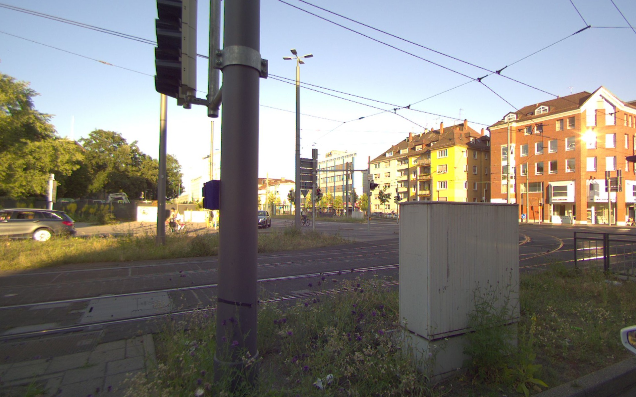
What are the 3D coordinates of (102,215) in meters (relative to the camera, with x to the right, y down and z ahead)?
(-22.62, 1.51, 33.79)

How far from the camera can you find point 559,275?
22.6ft

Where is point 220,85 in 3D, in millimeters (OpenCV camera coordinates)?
(-659, -737, 2160)

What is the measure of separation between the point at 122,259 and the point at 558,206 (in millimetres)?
74528

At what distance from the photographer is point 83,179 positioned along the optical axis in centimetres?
6875

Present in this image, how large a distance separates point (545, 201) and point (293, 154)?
4668 centimetres

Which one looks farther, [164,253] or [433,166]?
[433,166]

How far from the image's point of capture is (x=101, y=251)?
954 centimetres

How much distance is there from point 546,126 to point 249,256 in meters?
59.9

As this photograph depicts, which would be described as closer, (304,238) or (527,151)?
(304,238)

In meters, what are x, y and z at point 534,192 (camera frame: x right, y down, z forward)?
(35.78, -1.33, 54.51)

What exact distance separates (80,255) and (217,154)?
358 inches

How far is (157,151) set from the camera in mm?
11543

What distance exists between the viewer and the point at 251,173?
7.41 feet

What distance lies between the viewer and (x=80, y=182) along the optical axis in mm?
67389

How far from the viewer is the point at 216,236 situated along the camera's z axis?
1330cm

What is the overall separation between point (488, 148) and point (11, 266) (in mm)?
66495

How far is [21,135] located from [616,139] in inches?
3473

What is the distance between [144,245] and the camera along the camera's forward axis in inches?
439

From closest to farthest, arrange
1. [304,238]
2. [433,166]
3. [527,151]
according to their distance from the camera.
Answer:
[304,238] → [527,151] → [433,166]

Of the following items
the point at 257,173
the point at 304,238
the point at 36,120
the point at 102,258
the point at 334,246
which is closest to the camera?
the point at 257,173

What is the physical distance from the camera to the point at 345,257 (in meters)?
9.61

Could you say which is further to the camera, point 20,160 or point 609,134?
point 609,134
